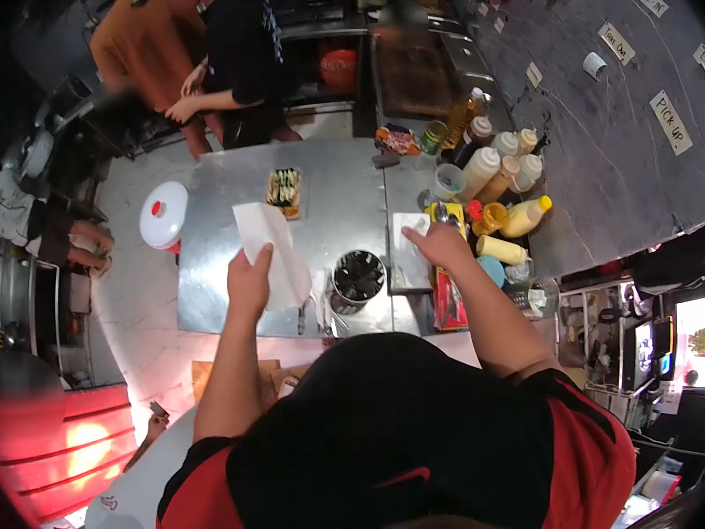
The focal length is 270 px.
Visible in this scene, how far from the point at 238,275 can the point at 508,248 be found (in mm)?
708

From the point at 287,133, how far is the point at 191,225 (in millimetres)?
621

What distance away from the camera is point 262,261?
44.5 cm

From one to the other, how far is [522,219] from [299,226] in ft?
2.138

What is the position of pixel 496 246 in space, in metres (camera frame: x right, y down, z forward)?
(0.419, -0.057, 0.713)

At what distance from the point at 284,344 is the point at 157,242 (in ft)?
2.769

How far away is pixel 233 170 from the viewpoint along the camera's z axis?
0.773 m

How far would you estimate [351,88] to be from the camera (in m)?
1.346

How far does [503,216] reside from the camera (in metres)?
0.672

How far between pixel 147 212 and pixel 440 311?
0.985m

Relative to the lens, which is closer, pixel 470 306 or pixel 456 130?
pixel 470 306

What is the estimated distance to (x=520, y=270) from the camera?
2.438 feet

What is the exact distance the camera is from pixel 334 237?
2.616 ft

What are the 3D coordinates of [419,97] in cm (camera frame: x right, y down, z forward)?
(22.7, -59.7, 80.7)

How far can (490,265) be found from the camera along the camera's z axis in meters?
0.656

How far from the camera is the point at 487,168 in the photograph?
2.003ft

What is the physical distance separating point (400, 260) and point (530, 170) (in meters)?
0.439

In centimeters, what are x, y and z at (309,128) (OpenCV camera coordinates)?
(-27.9, -85.2, 153.6)

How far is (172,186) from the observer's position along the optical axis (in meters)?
0.765

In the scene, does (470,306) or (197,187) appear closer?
(470,306)
